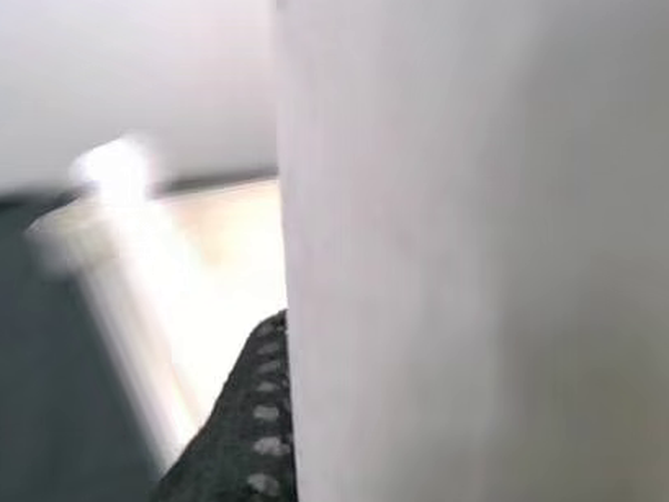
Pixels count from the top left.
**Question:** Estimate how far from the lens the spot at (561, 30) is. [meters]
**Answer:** It's 0.049 meters away.

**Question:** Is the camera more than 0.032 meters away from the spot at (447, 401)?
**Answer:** Yes

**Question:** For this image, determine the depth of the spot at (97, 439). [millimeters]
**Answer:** 301 millimeters, roughly.

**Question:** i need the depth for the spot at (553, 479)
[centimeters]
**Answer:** The depth is 6.1 centimeters.

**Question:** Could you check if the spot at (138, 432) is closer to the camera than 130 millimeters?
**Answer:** No

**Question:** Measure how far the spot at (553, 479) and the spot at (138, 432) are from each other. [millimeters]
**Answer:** About 273 millimeters, straight-line.

